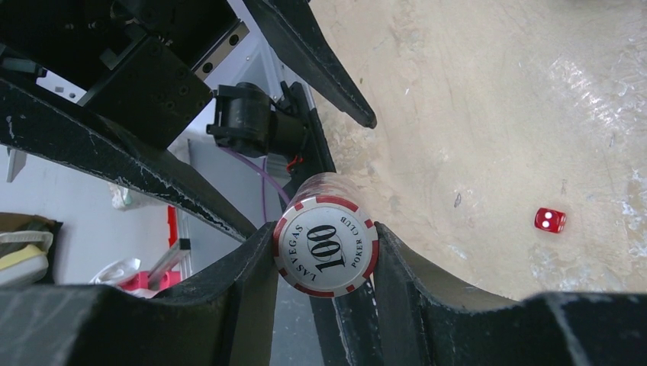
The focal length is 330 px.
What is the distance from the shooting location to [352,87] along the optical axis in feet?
0.455

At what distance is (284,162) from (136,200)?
48.6 centimetres

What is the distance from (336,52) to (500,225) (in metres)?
0.344

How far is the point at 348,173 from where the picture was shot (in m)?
0.454

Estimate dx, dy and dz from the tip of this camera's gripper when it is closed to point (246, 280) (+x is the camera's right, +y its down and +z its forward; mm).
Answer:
(-19, -3, -65)

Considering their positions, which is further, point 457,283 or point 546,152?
point 546,152

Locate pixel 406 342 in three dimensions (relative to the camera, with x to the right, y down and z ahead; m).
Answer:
(0.017, 0.035, 0.073)

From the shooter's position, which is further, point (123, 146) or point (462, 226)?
point (462, 226)

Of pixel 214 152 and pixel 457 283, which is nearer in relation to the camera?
pixel 457 283

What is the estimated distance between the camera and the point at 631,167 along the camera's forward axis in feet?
0.786

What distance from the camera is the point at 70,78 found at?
132 mm

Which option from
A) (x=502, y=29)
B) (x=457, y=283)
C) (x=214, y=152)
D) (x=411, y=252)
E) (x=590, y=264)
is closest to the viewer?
(x=457, y=283)

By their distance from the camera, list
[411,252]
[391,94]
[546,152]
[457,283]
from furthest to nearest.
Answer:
[391,94], [546,152], [411,252], [457,283]

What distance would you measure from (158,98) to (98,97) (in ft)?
0.078

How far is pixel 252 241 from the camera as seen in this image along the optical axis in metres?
0.109

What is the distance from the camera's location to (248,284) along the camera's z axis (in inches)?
3.08

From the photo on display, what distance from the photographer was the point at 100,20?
0.128 m

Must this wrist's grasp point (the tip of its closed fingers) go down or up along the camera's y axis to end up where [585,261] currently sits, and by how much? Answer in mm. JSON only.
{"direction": "down", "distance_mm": 31}

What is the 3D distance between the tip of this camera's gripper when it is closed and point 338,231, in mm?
29

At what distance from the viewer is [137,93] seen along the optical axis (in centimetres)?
14.3

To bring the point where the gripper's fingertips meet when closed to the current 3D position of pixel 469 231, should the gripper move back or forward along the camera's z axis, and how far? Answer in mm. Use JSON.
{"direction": "forward", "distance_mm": 173}

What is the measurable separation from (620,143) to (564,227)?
7.4 cm

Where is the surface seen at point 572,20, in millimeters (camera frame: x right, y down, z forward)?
(206, -141, 277)

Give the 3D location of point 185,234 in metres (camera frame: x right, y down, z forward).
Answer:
(-0.383, 0.124, 0.874)

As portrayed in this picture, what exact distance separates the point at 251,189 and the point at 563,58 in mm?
509

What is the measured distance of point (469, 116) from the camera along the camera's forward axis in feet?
1.098

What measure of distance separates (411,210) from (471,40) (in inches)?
7.46
